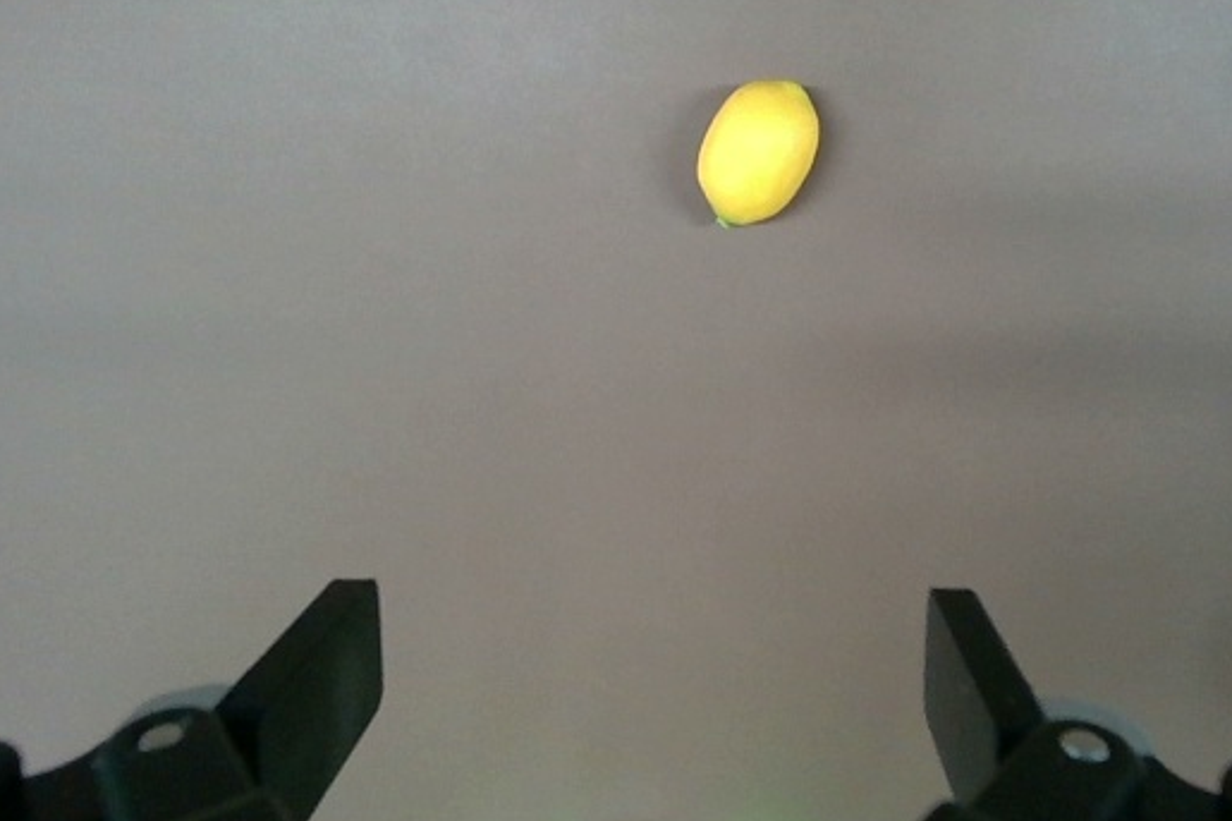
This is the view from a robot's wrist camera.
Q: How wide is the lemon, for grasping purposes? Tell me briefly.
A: roughly 6.1 centimeters
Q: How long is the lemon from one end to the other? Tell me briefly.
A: About 9.0 centimeters.
